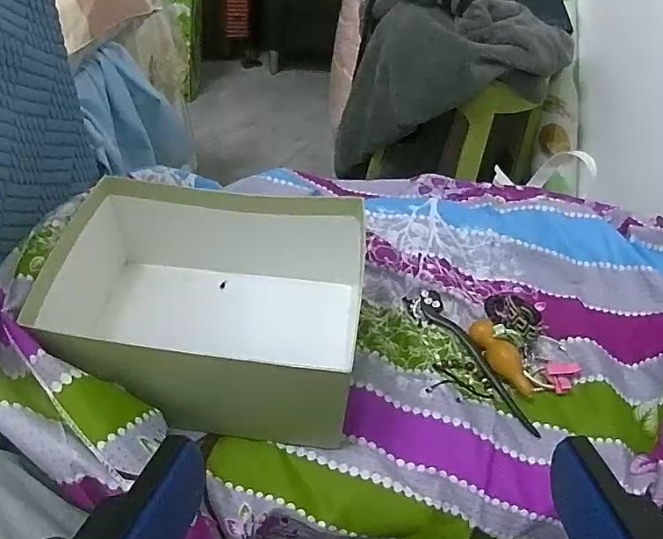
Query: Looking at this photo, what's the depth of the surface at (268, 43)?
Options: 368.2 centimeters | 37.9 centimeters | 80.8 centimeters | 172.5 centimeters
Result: 172.5 centimeters
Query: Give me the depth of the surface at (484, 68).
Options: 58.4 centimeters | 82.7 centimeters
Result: 82.7 centimeters
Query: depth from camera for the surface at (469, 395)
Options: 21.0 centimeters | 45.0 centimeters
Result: 45.0 centimeters
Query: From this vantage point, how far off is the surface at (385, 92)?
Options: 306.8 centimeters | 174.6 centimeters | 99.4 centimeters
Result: 99.4 centimeters
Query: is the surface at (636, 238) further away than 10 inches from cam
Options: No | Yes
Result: Yes
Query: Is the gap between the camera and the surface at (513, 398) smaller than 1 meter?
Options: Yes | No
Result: Yes
